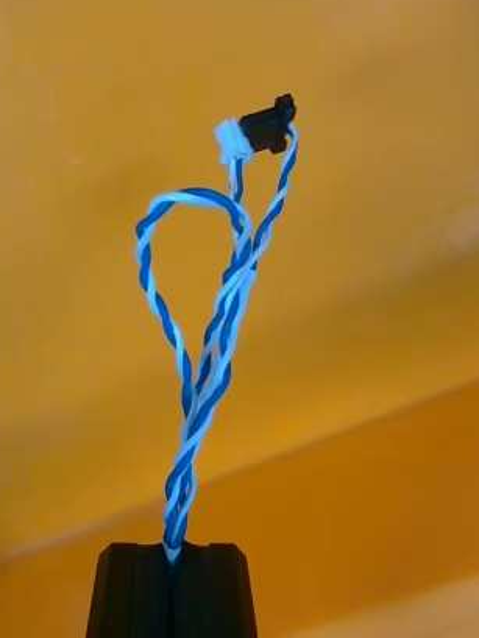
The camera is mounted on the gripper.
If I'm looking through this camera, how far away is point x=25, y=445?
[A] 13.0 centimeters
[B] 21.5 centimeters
B
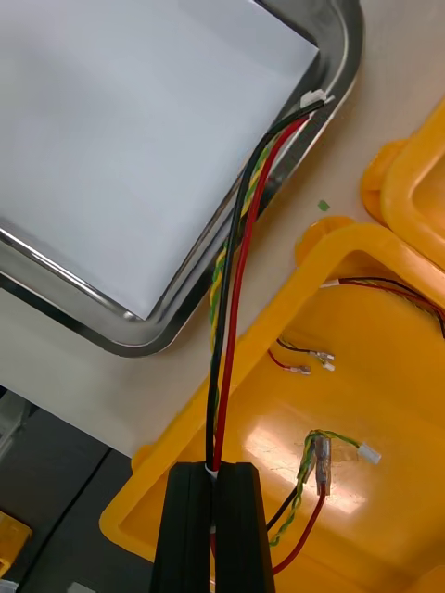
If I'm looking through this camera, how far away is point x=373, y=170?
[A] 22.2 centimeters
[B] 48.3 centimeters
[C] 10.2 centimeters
A
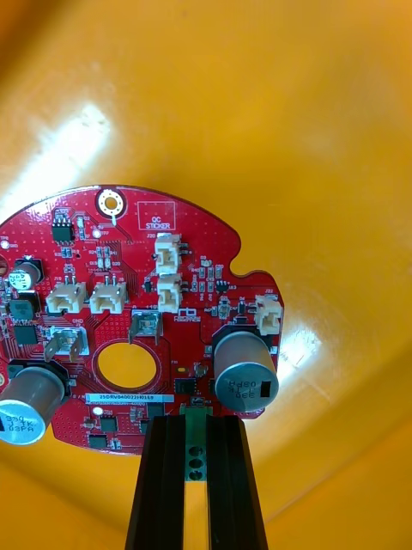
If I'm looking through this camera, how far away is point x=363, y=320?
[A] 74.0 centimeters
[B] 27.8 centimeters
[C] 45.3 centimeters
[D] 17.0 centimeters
D
